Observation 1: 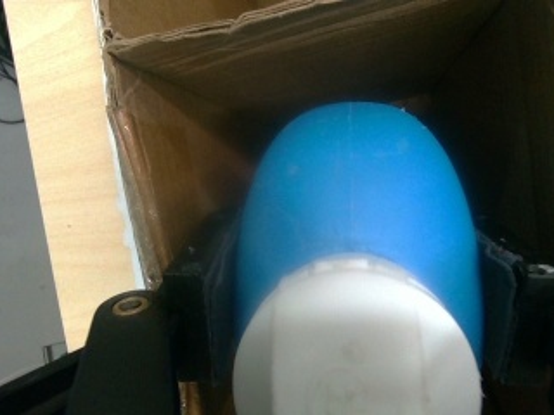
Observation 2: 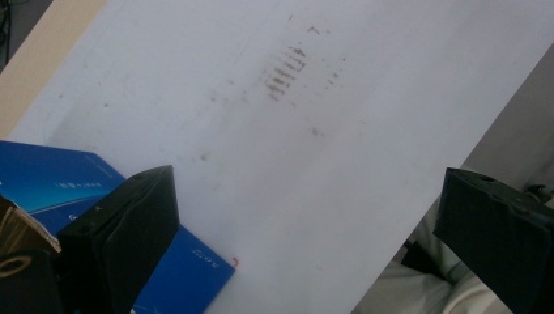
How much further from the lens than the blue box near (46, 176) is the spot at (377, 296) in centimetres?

20.5 cm

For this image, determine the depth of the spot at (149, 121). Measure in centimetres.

37.3 cm

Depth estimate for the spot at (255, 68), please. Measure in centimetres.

36.3 cm

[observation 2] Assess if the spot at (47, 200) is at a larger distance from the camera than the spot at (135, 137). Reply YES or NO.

NO

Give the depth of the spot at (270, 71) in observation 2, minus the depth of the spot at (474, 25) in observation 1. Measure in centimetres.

26.2 cm

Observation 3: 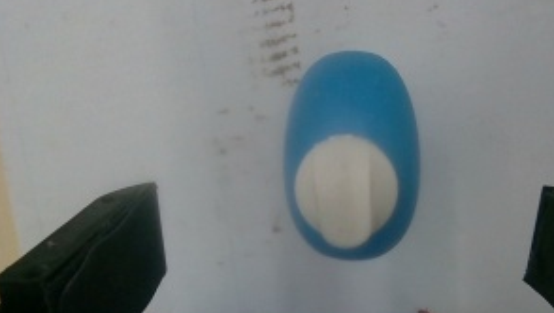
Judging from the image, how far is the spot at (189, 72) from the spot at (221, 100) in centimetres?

3.5 cm

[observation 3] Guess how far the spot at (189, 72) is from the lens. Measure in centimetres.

33.5 cm

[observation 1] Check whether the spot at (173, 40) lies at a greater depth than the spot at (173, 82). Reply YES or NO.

NO

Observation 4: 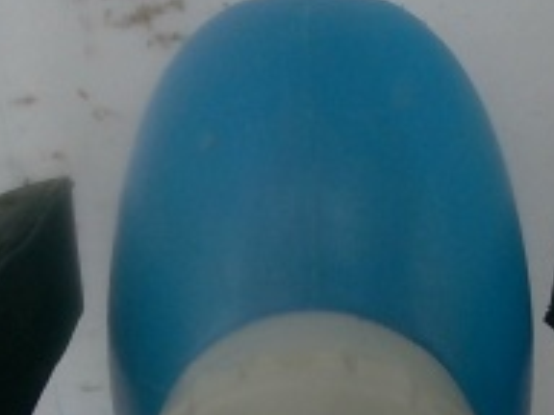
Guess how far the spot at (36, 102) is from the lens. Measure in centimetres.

23.1 cm

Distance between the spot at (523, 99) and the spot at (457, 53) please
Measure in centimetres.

2.9 cm

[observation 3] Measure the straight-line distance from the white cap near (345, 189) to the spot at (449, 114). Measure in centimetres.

20.5 cm

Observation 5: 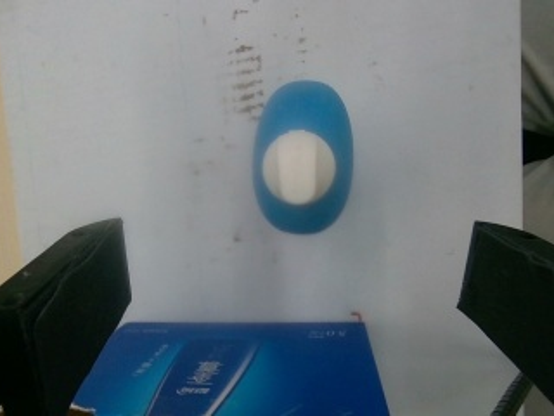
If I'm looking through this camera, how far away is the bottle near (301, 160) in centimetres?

16.4 cm

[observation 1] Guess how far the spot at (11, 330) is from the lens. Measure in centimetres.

118.0 cm

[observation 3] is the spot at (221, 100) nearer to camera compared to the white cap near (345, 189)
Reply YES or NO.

NO

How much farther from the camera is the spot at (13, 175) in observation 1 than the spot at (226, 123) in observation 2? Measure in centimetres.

80.5 cm

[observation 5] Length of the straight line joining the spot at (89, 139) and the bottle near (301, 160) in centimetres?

30.1 cm

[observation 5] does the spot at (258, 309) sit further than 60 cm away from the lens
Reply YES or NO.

NO

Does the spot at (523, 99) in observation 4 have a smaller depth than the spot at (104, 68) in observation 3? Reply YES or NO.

YES

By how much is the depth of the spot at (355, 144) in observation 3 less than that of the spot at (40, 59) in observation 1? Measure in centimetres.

18.5 cm

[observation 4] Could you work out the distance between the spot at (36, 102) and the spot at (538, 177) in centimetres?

18.7 cm

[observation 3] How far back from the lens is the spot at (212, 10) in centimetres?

32.6 cm

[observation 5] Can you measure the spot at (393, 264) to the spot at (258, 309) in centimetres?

13.6 cm

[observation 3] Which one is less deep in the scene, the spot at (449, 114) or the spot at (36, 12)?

the spot at (449, 114)

